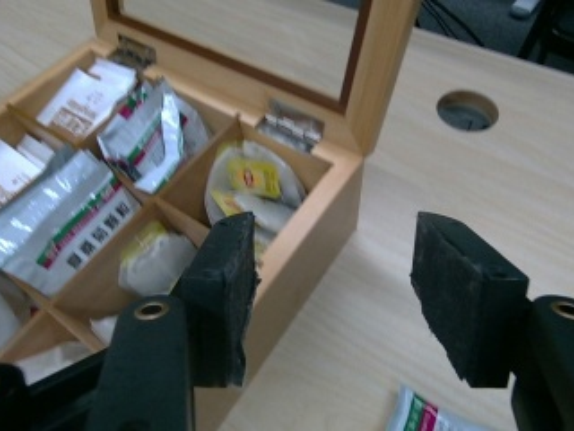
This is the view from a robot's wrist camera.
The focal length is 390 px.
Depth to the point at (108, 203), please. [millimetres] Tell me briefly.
In this image, the depth of the point at (108, 203) is roughly 212 millimetres.
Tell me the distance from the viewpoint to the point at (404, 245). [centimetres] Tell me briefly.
The z-distance from the camera to the point at (404, 245) is 26.0 centimetres.
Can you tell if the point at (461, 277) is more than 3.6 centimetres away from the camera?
yep
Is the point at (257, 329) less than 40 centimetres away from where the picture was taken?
yep
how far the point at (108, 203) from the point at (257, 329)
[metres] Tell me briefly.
The distance separating the point at (108, 203) and the point at (257, 329) is roughly 0.104 metres.
